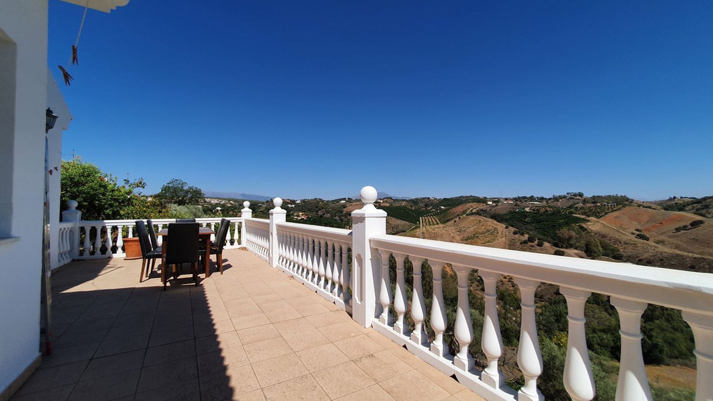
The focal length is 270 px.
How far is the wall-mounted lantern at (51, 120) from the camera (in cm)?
293.9
